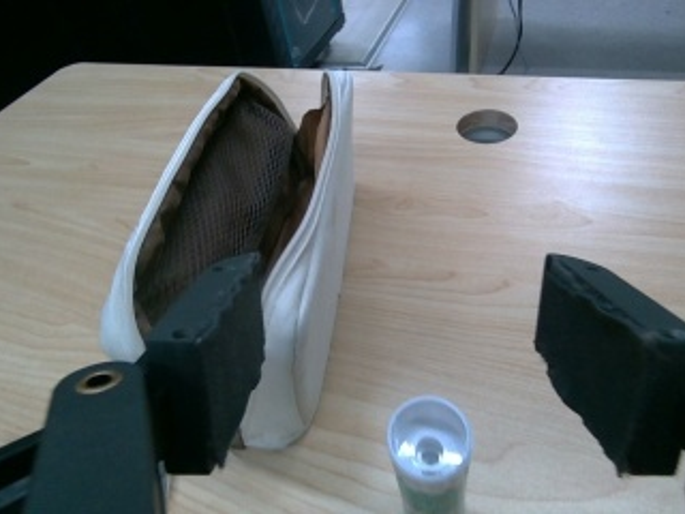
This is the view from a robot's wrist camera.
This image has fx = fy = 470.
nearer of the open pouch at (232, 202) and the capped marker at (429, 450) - The capped marker
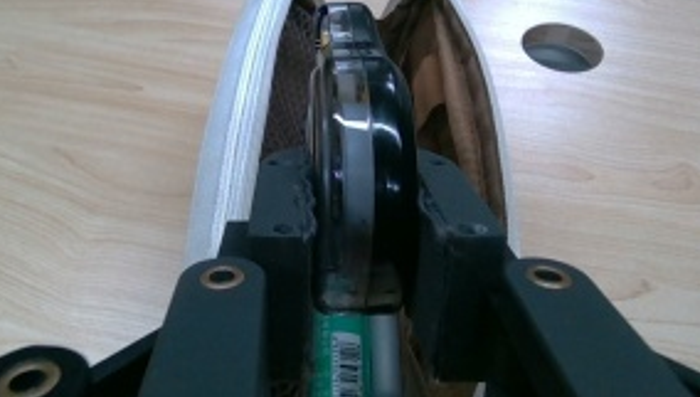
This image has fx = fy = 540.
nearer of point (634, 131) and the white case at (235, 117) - The white case at (235, 117)
